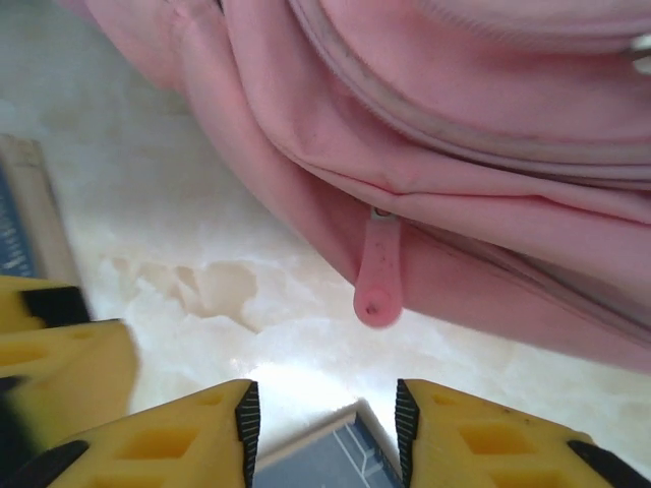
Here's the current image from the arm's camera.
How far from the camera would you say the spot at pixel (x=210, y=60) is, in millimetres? Around 102 millimetres.
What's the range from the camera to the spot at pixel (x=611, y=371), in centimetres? It's roughly 12.6 centimetres from the lens.
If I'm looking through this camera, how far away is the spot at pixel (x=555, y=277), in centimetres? Close to 10.1 centimetres.
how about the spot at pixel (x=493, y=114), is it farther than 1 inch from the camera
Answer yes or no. yes
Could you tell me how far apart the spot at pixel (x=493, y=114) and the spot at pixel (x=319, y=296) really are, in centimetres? Best guess: 9.0 centimetres.
